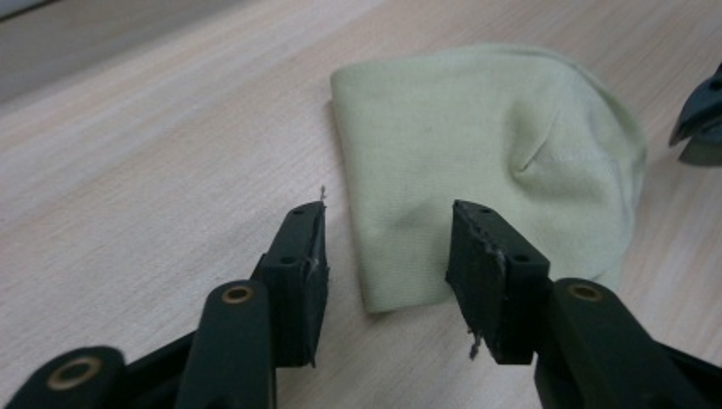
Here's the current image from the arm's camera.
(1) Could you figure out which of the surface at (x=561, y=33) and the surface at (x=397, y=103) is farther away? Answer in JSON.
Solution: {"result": "surface at (x=561, y=33)"}
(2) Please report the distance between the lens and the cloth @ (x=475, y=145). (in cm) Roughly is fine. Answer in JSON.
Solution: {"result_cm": 11}
